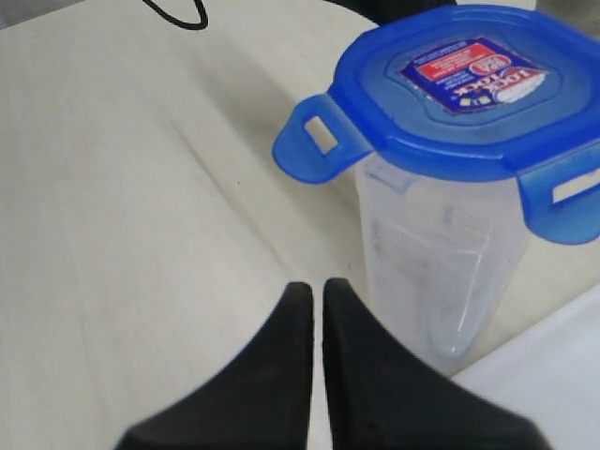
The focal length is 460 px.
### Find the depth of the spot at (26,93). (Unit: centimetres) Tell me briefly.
Roughly 51.5 centimetres.

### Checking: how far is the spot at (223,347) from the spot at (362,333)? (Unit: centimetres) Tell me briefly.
Somewhere around 22.2 centimetres.

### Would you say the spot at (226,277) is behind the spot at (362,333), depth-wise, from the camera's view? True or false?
True

